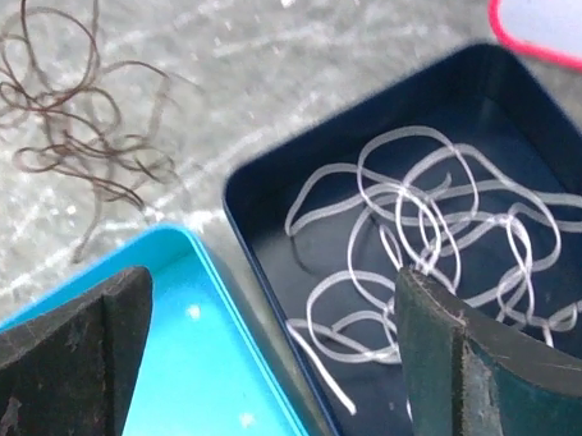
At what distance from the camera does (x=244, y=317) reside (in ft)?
1.017

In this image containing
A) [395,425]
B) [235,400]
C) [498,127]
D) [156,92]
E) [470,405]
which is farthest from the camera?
[156,92]

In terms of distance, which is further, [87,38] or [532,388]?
[87,38]

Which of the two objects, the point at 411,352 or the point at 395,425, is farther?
the point at 395,425

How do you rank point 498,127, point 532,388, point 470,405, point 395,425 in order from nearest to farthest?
point 532,388 → point 470,405 → point 395,425 → point 498,127

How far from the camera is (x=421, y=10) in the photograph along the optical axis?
1.288 ft

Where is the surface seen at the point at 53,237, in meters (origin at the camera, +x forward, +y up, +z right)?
(0.385, -0.013, -0.165)

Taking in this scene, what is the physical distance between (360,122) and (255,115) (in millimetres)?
90

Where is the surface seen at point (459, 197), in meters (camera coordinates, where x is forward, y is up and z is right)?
(0.338, 0.013, 0.103)

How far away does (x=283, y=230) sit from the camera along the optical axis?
35.2 cm

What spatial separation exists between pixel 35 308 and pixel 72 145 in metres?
0.145

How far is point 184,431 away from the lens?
0.323 meters

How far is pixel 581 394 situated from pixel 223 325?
291mm

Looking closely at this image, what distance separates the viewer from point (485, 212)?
0.333m

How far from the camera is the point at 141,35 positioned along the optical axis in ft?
1.414

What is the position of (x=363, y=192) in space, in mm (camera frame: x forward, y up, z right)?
(347, 16, 46)

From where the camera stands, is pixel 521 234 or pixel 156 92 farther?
pixel 156 92

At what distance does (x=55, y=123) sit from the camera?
16.44 inches

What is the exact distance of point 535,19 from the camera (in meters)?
0.332

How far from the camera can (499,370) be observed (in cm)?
7.8

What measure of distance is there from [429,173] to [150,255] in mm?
178

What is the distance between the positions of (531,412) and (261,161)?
0.855 ft

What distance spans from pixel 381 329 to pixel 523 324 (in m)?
0.078
